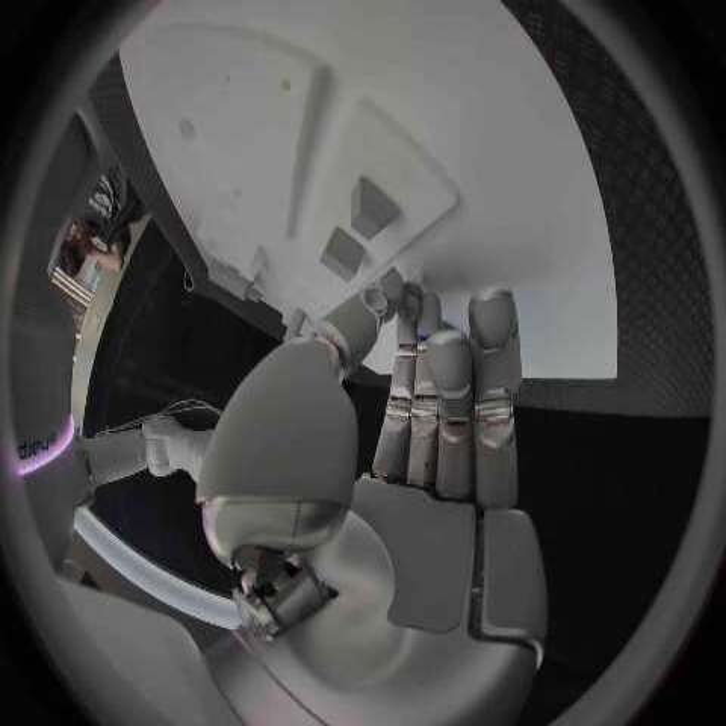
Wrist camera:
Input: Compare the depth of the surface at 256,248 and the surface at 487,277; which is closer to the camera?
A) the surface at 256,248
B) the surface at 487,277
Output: B
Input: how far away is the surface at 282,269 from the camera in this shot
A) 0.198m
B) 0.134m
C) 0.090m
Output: A
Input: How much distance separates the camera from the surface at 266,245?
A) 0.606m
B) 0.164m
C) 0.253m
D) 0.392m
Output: B
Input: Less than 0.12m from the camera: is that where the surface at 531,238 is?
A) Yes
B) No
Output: A
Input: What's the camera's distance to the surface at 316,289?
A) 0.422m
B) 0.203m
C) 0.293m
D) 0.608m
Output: B
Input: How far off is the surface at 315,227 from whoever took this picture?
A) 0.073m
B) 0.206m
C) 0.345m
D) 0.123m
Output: D
